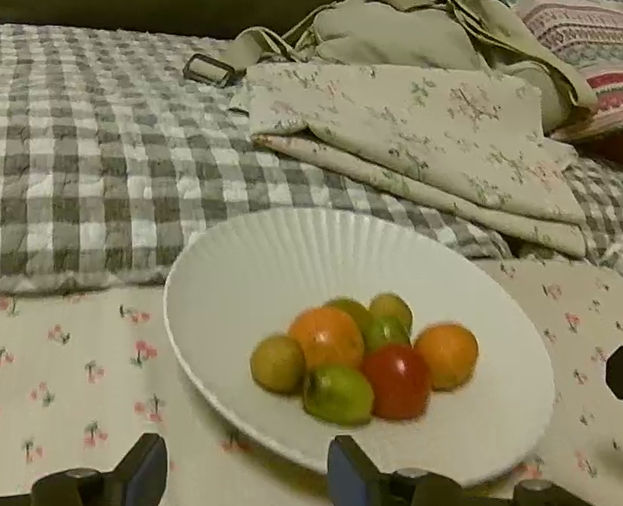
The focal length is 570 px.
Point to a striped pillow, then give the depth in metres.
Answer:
(608, 35), 0.606 metres

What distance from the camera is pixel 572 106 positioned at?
0.590 m

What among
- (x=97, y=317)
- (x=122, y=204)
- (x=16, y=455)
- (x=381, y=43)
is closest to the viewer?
(x=16, y=455)

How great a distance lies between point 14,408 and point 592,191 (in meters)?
0.550

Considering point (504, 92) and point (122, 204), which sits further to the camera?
point (504, 92)

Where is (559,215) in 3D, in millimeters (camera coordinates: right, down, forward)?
(215, -36, 462)

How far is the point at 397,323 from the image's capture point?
304 millimetres

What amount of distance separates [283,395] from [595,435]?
20.2cm

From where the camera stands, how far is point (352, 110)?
0.511m

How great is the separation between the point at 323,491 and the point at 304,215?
7.24 inches

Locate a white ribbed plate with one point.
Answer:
(294, 257)

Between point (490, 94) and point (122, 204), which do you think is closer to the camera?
point (122, 204)

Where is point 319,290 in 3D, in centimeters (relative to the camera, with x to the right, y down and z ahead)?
(0.5, 2.3, 34.9)

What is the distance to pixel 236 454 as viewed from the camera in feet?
0.812

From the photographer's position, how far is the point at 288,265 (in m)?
0.349

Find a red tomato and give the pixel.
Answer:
(398, 382)

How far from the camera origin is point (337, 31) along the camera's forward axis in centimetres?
66.3

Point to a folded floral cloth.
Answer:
(417,135)

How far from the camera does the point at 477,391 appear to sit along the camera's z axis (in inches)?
11.65

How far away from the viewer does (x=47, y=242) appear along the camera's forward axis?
0.985 feet

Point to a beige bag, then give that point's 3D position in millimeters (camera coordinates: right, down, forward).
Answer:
(394, 27), at (104, -273, 649)

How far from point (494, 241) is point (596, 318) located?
10.0 cm
